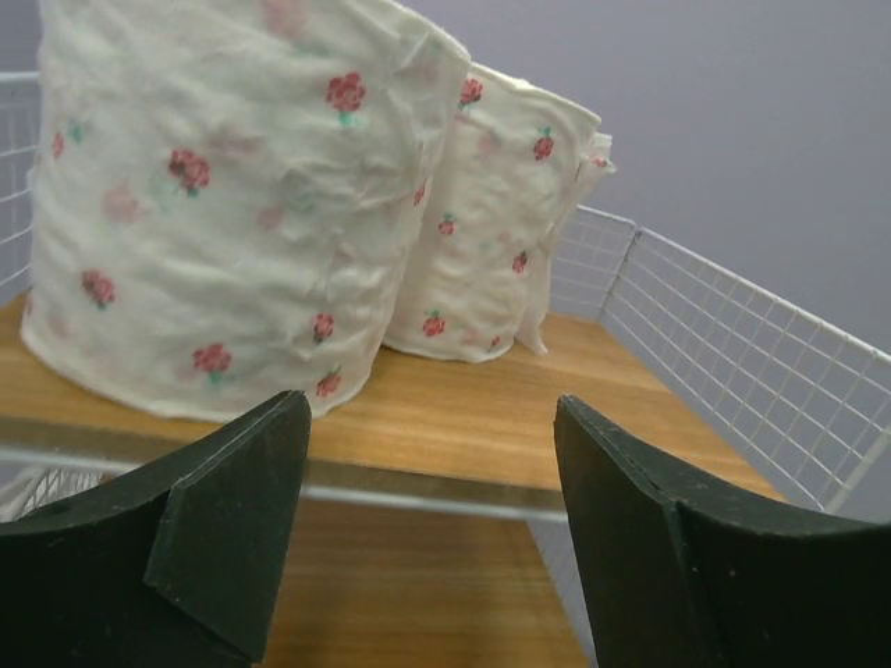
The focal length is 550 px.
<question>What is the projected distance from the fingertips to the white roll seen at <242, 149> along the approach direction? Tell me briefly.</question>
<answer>1.0 inches more.</answer>
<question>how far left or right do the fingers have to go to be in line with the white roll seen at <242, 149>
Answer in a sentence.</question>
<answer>I'd say 1.5 inches to the left.</answer>
